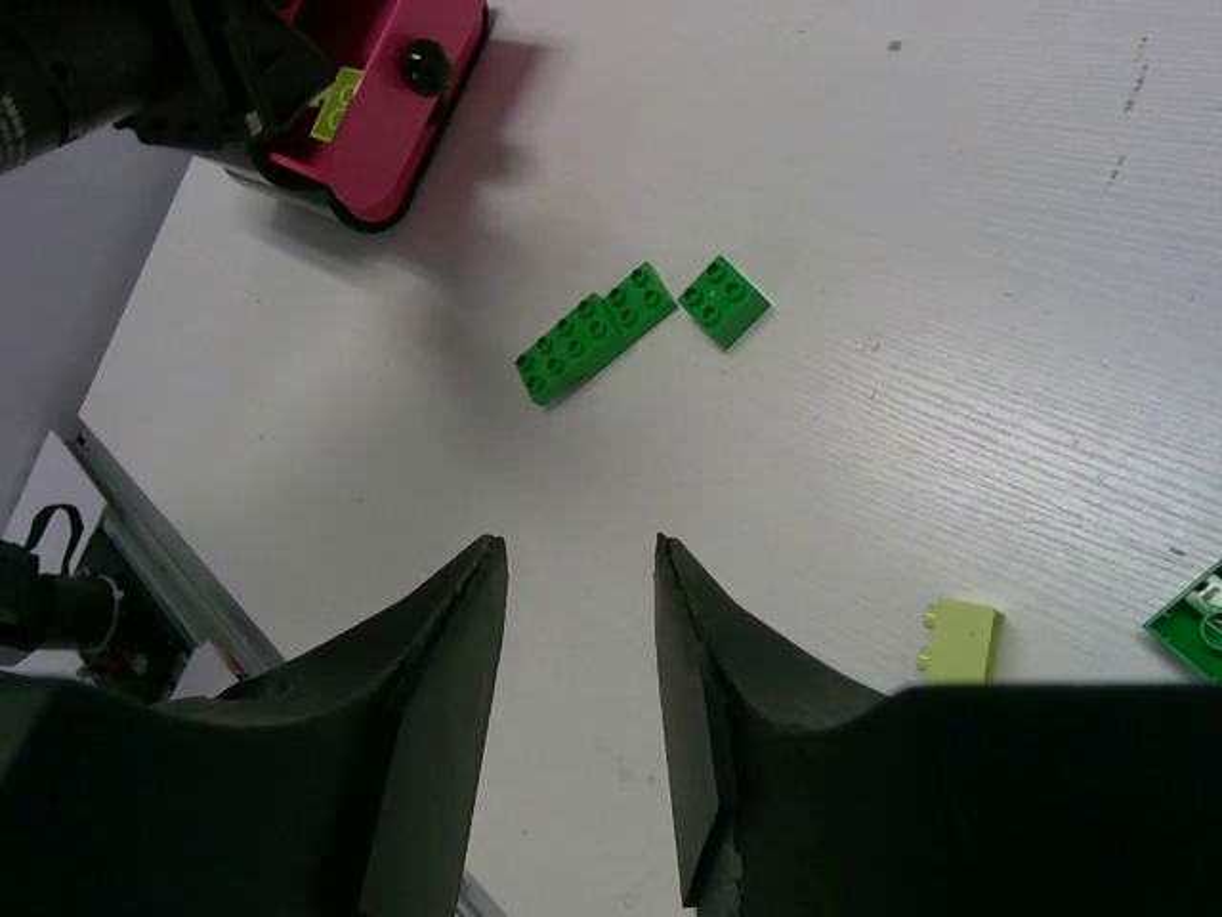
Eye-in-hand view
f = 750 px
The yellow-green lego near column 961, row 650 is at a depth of 26.9 centimeters.
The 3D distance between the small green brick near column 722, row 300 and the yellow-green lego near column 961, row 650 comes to 19.3 centimeters.
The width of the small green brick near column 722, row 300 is 3.5 centimeters.
